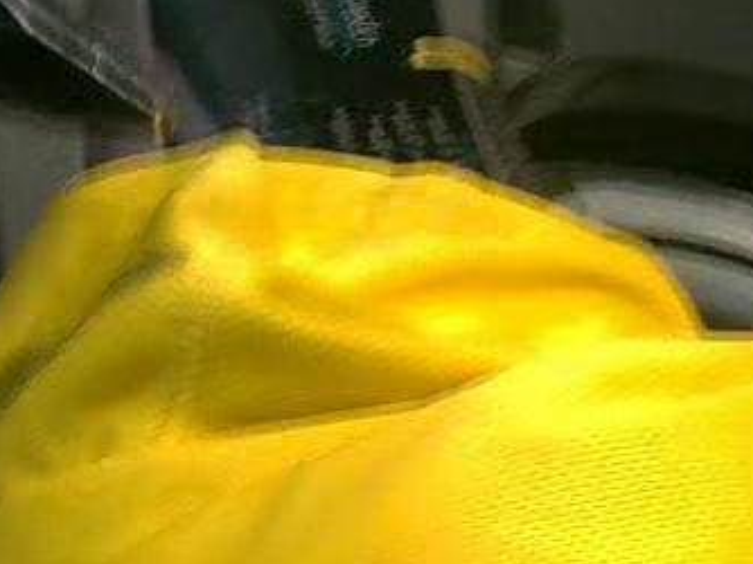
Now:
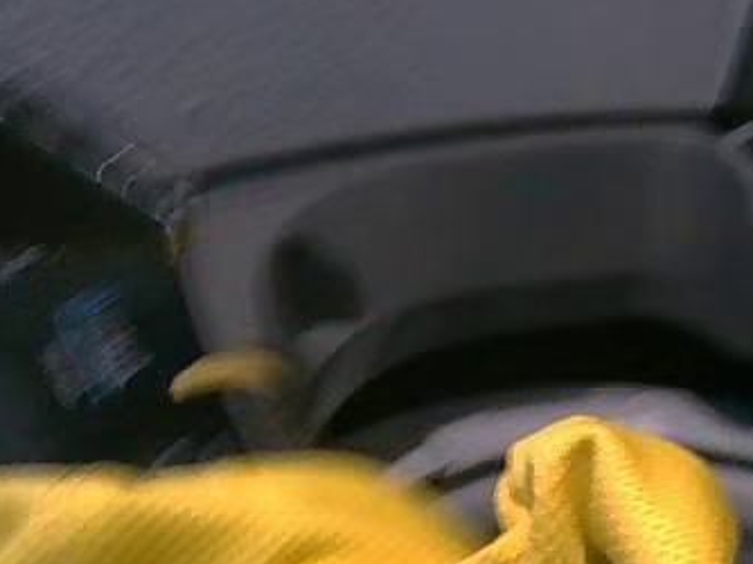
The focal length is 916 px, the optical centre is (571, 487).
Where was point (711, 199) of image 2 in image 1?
out of view
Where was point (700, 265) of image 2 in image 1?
out of view
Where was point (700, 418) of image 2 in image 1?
out of view
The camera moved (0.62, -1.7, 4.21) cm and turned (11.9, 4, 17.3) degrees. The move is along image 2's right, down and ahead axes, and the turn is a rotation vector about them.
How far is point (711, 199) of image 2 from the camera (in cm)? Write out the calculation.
Match in image 1: out of view, so can't triangulate
Depth by eye ≈ 41.4 cm
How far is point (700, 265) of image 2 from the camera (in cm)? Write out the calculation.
Match in image 1: out of view, so can't triangulate
Depth by eye ≈ 42.8 cm
